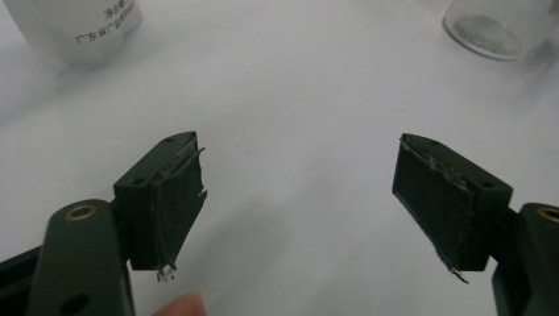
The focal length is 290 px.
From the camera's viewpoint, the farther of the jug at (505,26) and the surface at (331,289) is the jug at (505,26).
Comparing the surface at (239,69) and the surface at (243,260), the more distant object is the surface at (239,69).
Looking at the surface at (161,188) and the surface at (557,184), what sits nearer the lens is the surface at (161,188).
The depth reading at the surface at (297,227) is 5.4 inches.
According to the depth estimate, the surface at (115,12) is 6.6 inches from the camera.
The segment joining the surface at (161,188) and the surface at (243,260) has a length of 2.6 inches.
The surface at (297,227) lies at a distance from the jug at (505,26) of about 9.5 inches.
